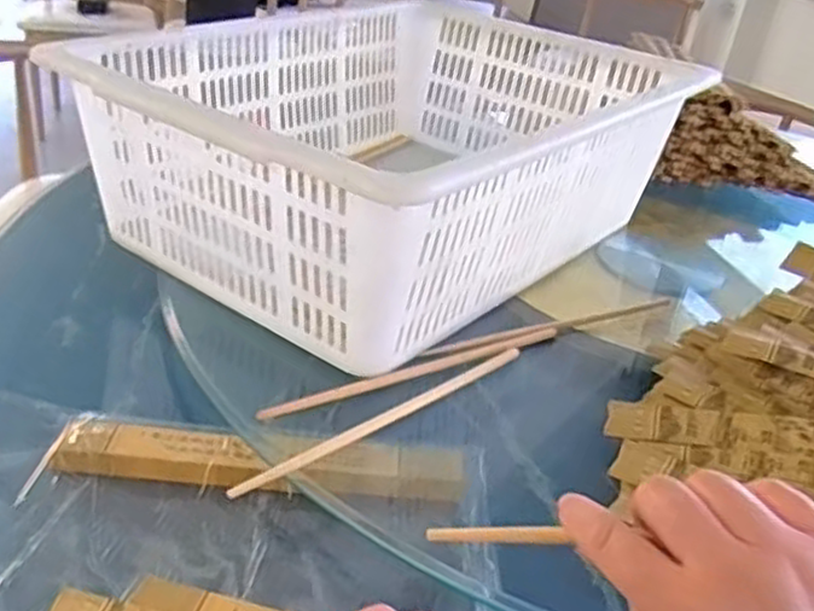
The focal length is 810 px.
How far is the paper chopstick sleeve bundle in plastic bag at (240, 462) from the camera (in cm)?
51.2
